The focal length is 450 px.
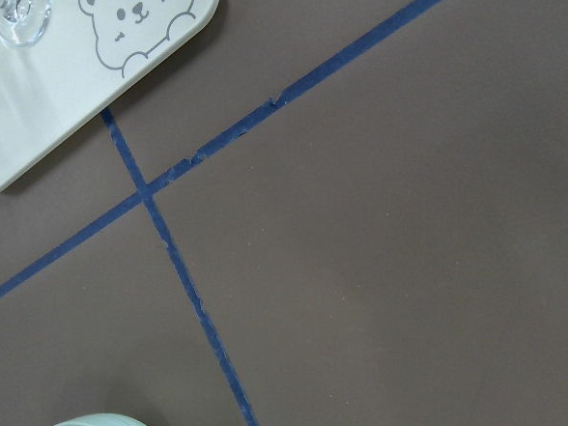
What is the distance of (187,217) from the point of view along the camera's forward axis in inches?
13.79

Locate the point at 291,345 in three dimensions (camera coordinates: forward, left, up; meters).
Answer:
(0.324, -0.005, -0.096)

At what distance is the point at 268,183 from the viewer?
0.324 m

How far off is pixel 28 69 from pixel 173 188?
183 millimetres

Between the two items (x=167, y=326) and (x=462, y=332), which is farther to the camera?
(x=167, y=326)

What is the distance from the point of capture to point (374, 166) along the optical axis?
0.296m

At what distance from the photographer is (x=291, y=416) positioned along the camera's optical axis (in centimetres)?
32.8

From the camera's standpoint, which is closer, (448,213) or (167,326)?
(448,213)

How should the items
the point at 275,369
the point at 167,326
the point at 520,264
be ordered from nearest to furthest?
the point at 520,264, the point at 275,369, the point at 167,326

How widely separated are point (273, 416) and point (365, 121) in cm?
22.5

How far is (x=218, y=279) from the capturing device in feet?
1.127

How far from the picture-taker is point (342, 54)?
0.299 metres

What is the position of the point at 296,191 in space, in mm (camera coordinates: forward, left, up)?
(317, -9, 15)

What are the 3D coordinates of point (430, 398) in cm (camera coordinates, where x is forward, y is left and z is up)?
(29.1, -9.6, -12.2)

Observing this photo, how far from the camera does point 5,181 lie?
405mm

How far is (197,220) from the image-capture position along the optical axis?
1.139ft

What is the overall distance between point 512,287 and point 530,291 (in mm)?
10

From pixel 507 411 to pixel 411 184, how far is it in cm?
15.3

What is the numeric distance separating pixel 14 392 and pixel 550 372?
0.459m

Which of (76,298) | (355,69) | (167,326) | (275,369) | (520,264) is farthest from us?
(76,298)

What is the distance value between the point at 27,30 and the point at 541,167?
0.424 metres

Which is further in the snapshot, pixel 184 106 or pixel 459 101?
pixel 184 106

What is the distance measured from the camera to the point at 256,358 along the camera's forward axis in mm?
335
